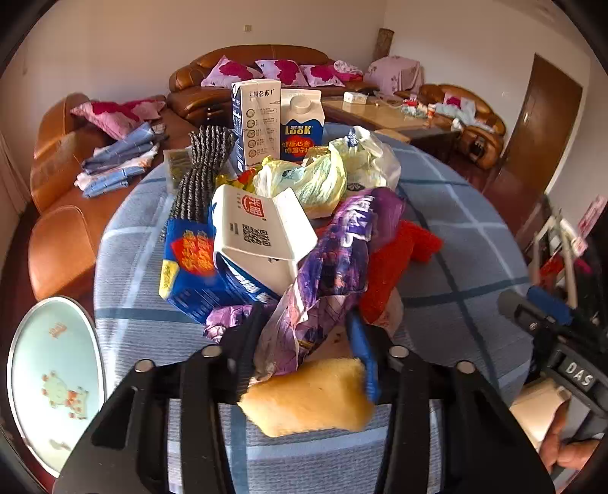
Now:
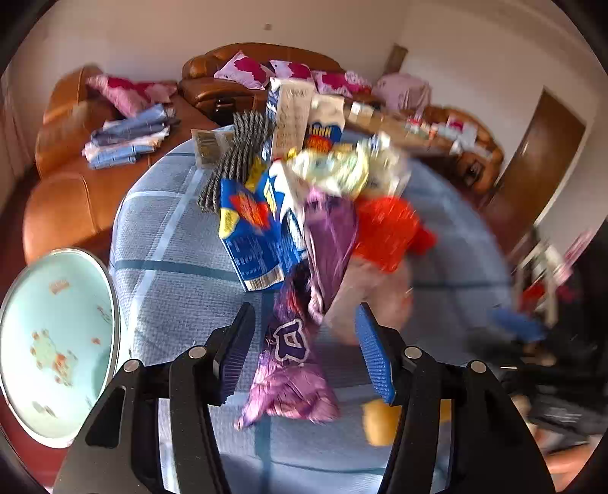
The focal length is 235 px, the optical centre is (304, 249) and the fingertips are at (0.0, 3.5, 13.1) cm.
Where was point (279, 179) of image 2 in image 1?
[217, 209]
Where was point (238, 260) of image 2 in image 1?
[191, 314]
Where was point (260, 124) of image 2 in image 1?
[218, 140]
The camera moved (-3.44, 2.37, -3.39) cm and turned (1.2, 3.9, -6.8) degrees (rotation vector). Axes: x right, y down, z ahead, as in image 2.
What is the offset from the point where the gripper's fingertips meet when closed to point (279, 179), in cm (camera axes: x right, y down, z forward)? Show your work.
Match in image 1: (217, 209)
Lens distortion: small
Without the rotation = (217, 209) rotated by (-1.2, -3.9, 6.8) degrees = (204, 202)
Disparity in x = 204 − 279 = -75 px
Pixels from centre = 204 − 304 = -100 px
Depth = (focal length × move right − pixels from centre × move ahead) / disparity = (235 × (-3.44) − (-100) × (-3.39)) / (-75) = (-808.4 − 339) / (-75) = -1147.4 / (-75) = 15.3 cm
Right of the camera ≈ -1.7 cm
Down from the camera ≈ -4.7 cm
From the fingertips = (right, down, depth) − fingertips = (-1.7, -4.7, 15.3) − (0.0, 3.5, 13.1) = (-1.7, -8.2, 2.2) cm
Would the fingertips close on that exact spot? no
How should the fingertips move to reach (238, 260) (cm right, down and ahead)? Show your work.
Match in image 1: (191, 314)
Lens distortion: too large to triangulate
Depth ≈ 15.2 cm
Right of the camera = (x − centre x) × depth / focal length = (238 − 304) × 15.2 / 235 = -4.3 cm
Down from the camera = (y − centre y) × depth / focal length = (260 − 249) × 15.2 / 235 = 0.7 cm
From the fingertips = (right, down, depth) − fingertips = (-4.3, 0.7, 15.2) − (0.0, 3.5, 13.1) = (-4.3, -2.8, 2.1) cm
Would the fingertips close on that exact spot? no
